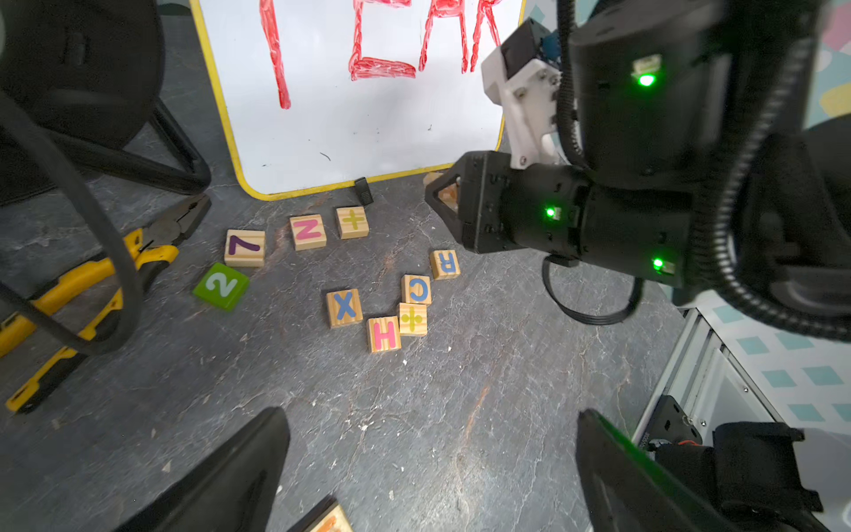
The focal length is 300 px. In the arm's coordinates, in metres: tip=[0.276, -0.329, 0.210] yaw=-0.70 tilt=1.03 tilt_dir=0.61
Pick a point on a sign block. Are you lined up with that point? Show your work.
Sign block: at (344, 302)
Spot straight below the gripper: (341, 431)
Error right in the image ~ -0.013 m
Error up in the image ~ 0.100 m
Image right, in the arm's axes = (cos(yaw), sin(yaw)) = (cos(-0.70), sin(-0.70)) = (0.765, -0.644)
Image up, in the arm's axes = (-sin(yaw), cos(yaw)) = (0.644, 0.765)
Move = error right * image right + error up * image up = -0.013 * (0.765, -0.644) + 0.100 * (0.644, 0.765) = (0.054, 0.085) m
Goal = tip + move = (0.276, -0.329) + (0.054, 0.085) = (0.330, -0.244) m
Length of the move = sqrt(0.054**2 + 0.085**2) = 0.101 m
Lined up (within 0.02 m)? 0.101 >= 0.02, so no
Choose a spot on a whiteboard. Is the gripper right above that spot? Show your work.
Whiteboard: at (335, 130)
Spot straight below the gripper: (341, 431)
Error right in the image ~ -0.049 m
Error up in the image ~ 0.243 m
Image right, in the arm's axes = (cos(yaw), sin(yaw)) = (cos(-0.70), sin(-0.70)) = (0.765, -0.644)
Image up, in the arm's axes = (-sin(yaw), cos(yaw)) = (0.644, 0.765)
Move = error right * image right + error up * image up = -0.049 * (0.765, -0.644) + 0.243 * (0.644, 0.765) = (0.119, 0.217) m
Goal = tip + move = (0.276, -0.329) + (0.119, 0.217) = (0.395, -0.112) m
Length of the move = sqrt(0.119**2 + 0.217**2) = 0.247 m
Lined up (within 0.02 m)? 0.247 >= 0.02, so no
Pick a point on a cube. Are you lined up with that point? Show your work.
Cube: at (243, 242)
Spot straight below the gripper: (341, 431)
Error right in the image ~ -0.106 m
Error up in the image ~ 0.140 m
Image right, in the arm's axes = (cos(yaw), sin(yaw)) = (cos(-0.70), sin(-0.70)) = (0.765, -0.644)
Image up, in the arm's axes = (-sin(yaw), cos(yaw)) = (0.644, 0.765)
Move = error right * image right + error up * image up = -0.106 * (0.765, -0.644) + 0.140 * (0.644, 0.765) = (0.009, 0.175) m
Goal = tip + move = (0.276, -0.329) + (0.009, 0.175) = (0.285, -0.154) m
Length of the move = sqrt(0.009**2 + 0.175**2) = 0.175 m
Lined up (within 0.02 m)? 0.175 >= 0.02, so no
